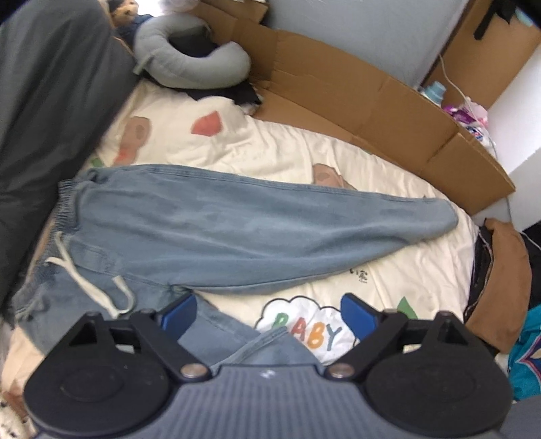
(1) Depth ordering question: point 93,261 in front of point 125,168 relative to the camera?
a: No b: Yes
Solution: b: Yes
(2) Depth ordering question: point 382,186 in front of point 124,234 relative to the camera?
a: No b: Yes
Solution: a: No
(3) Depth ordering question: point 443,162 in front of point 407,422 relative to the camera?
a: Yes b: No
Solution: b: No
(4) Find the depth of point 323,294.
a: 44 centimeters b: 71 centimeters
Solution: a: 44 centimeters
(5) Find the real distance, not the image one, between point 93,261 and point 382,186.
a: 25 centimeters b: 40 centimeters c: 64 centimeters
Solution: c: 64 centimeters
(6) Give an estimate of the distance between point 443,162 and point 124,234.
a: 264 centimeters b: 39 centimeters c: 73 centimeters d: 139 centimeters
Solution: c: 73 centimeters
